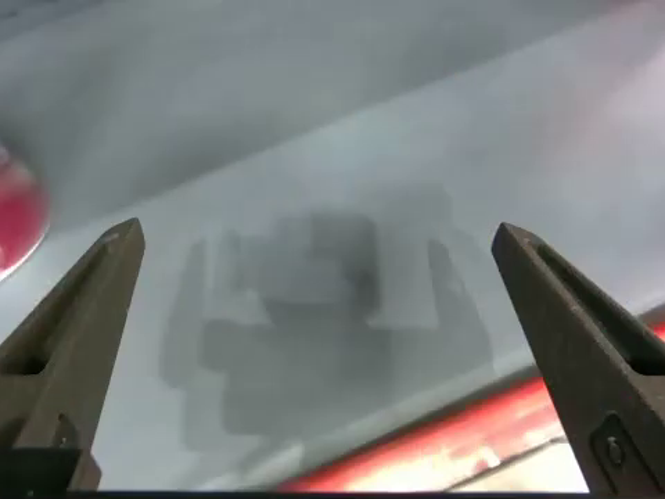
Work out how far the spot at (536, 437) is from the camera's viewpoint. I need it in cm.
17.5 cm or so.
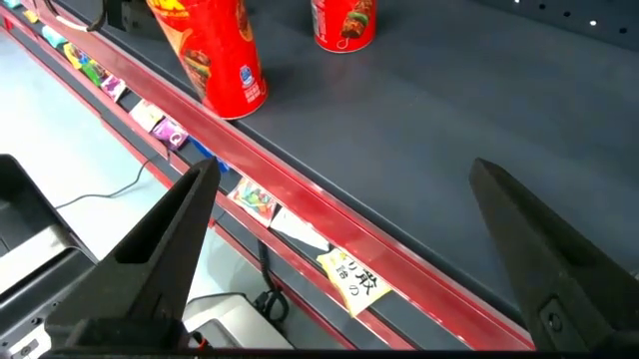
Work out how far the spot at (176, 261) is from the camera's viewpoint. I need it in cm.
8.7 cm or so.
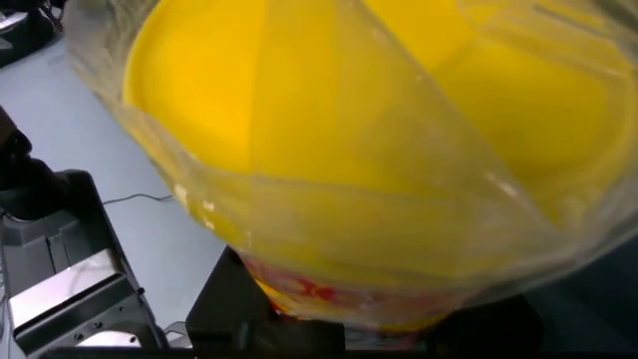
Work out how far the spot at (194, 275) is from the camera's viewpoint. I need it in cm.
128.9 cm or so.
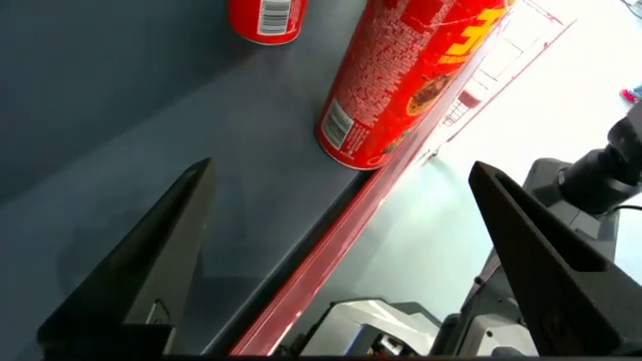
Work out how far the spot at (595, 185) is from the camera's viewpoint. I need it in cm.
47.1 cm or so.
